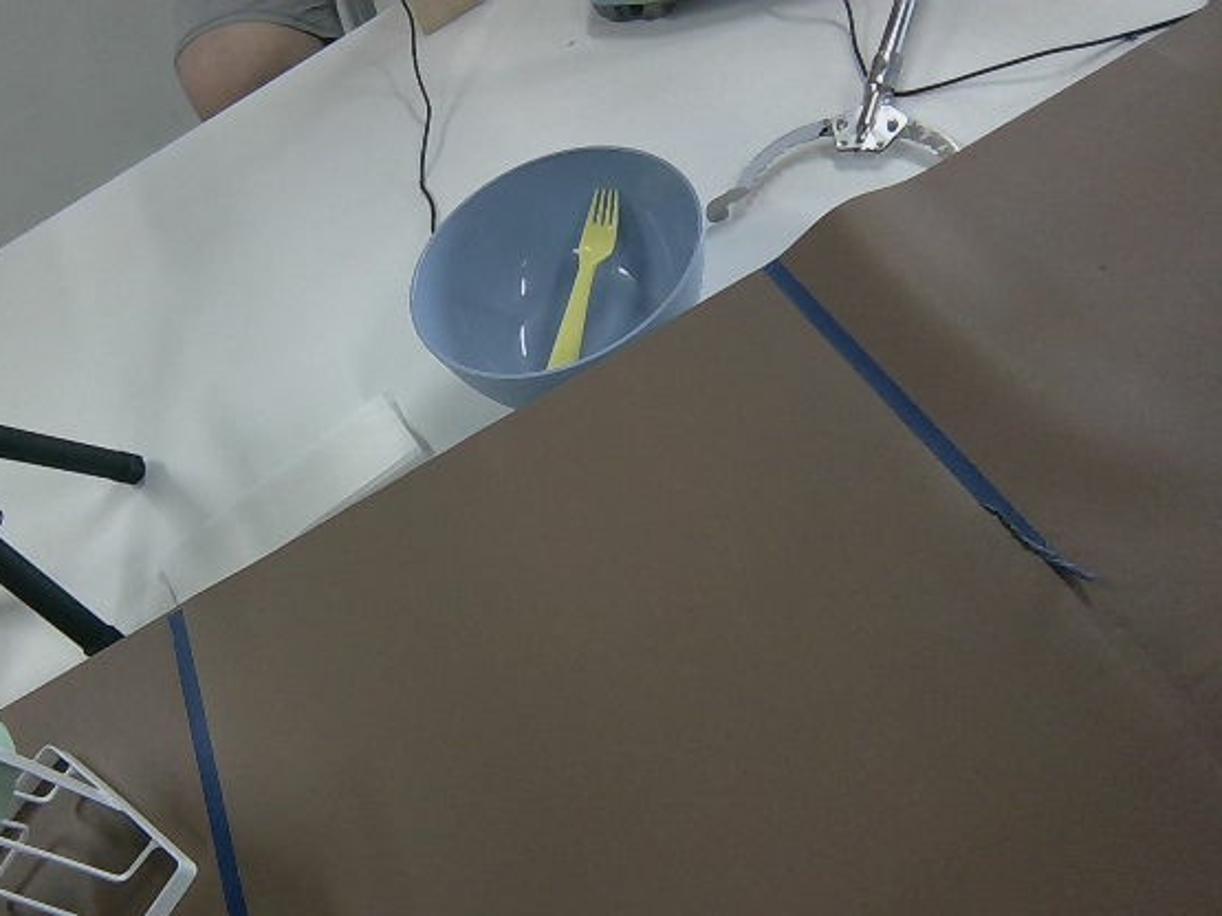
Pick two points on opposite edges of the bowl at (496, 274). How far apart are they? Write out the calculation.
Actual size: about 19.2 cm
Opposite edges: (426, 342), (688, 185)
Apparent size = sqrt((688 - 426)^2 + (342 - 185)^2) = 305 px
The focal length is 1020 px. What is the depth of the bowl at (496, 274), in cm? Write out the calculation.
Distance = focal length * actual size / apparent size = 1020 * 19.2 / 305 = 64.2 cm
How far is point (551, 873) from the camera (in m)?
0.445
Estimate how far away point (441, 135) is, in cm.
91.7
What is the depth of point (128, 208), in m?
1.042
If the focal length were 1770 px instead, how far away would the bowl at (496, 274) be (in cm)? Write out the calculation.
Distance = focal length * actual size / apparent size = 1770 * 19.2 / 305 = 111.4 cm
